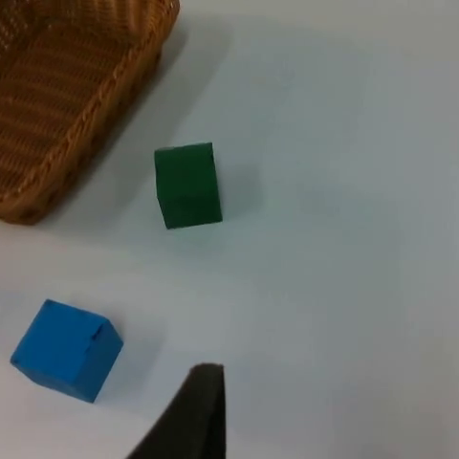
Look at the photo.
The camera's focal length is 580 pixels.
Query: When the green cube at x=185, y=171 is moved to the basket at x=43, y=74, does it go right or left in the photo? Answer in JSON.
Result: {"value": "left"}
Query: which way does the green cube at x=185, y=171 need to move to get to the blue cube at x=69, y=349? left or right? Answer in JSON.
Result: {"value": "left"}
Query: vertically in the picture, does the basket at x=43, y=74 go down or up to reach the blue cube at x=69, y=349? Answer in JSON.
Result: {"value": "down"}
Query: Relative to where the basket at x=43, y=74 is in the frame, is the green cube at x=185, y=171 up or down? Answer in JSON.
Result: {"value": "down"}
